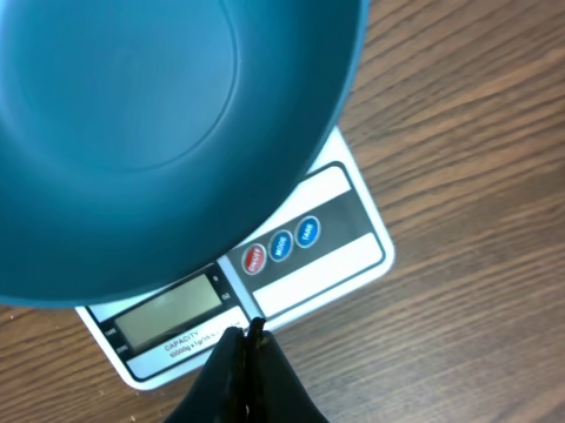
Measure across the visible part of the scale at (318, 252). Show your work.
Actual span ~ 15.3 cm
Edge pixels: (116, 370), (369, 194)
Span in the image = sqrt((369 - 116)**2 + (370 - 194)**2) = 308 px
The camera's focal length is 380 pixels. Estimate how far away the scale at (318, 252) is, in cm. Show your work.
Distance = focal length * actual span / span in the image = 380 * 15.3 / 308 = 18.9 cm
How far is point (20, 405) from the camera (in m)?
0.21
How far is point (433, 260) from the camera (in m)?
0.20
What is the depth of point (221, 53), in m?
0.16
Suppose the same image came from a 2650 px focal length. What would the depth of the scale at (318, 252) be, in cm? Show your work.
Distance = focal length * actual span / span in the image = 2650 * 15.3 / 308 = 131.6 cm
